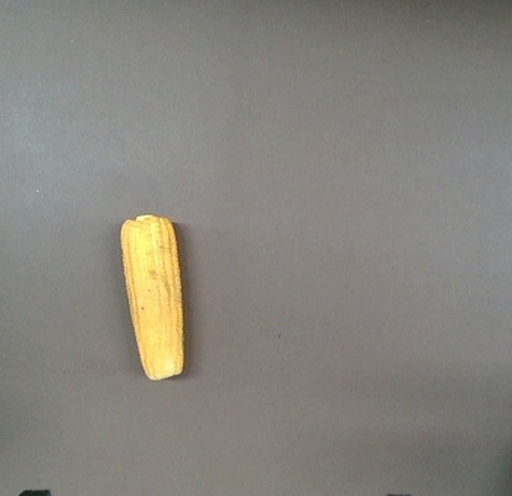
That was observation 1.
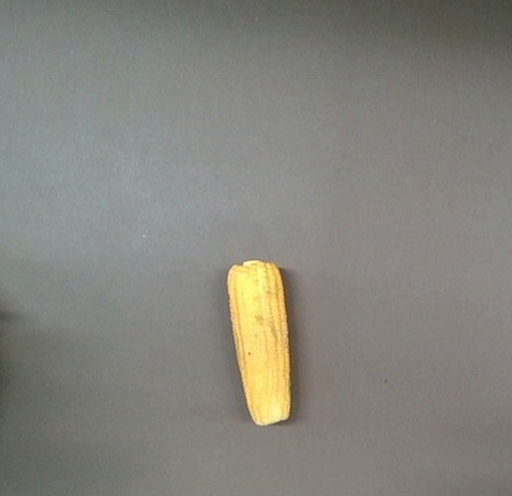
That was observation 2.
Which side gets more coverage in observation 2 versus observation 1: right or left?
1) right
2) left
2
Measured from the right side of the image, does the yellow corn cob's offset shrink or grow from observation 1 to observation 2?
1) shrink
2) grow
1
